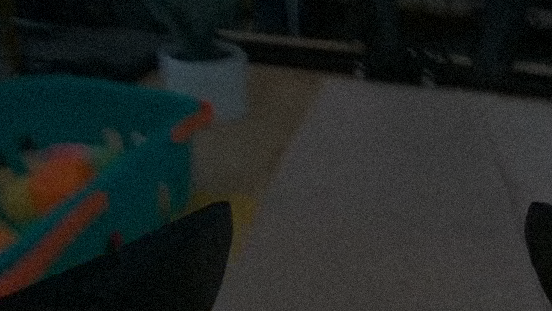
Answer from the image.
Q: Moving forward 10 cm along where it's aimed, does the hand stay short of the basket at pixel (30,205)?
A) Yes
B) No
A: A
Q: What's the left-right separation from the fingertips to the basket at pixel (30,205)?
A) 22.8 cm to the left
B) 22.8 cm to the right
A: A
